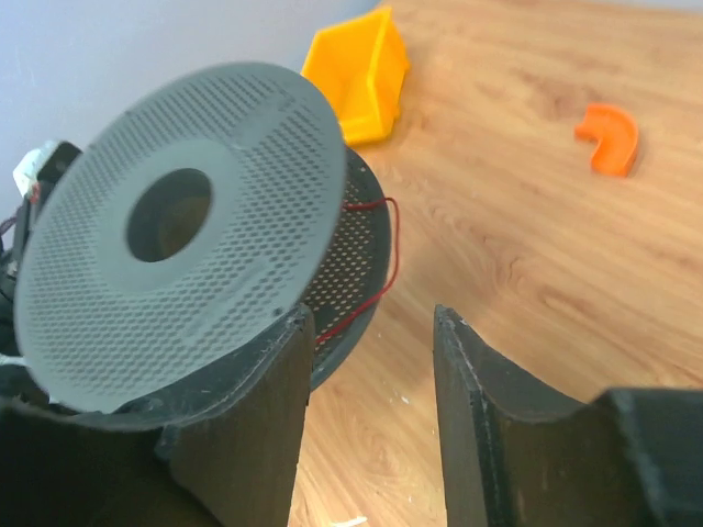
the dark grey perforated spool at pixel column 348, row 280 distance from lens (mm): 249
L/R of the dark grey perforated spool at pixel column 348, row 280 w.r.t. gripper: left
